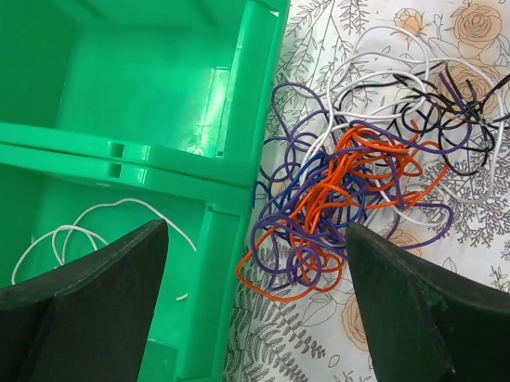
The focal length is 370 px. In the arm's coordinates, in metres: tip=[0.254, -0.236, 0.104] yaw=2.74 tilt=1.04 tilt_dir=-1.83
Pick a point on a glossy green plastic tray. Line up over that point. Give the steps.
Glossy green plastic tray: at (29, 192)
Where the gripper would land: (277, 233)
Offset right in the image ≈ -0.186 m
Offset up in the image ≈ 0.029 m
Image right, in the arm's axes = (cos(yaw), sin(yaw)) = (cos(2.74), sin(2.74)) = (-0.920, 0.391)
Image up, in the arm's axes = (-sin(yaw), cos(yaw)) = (-0.391, -0.920)
Move = offset right × image right + offset up × image up = -0.186 × (-0.920, 0.391) + 0.029 × (-0.391, -0.920) = (0.160, -0.099) m
Target = tip + move = (0.254, -0.236) + (0.160, -0.099) = (0.414, -0.335) m
Distance to move = √(0.160² + (-0.099)²) = 0.188 m
Lined up before moving (within 0.02 m)? 0.188 ≥ 0.02, so no
